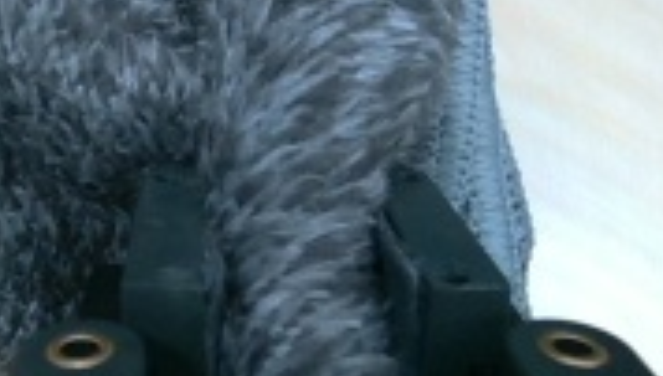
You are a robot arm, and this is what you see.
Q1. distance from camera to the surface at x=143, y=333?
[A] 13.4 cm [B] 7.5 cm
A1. [B] 7.5 cm

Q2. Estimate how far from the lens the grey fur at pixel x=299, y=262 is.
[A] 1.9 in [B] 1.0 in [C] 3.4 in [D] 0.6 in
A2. [C] 3.4 in

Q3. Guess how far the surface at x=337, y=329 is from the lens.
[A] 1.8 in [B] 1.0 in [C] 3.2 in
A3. [C] 3.2 in

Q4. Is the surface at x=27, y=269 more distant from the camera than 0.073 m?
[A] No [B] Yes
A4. [B] Yes

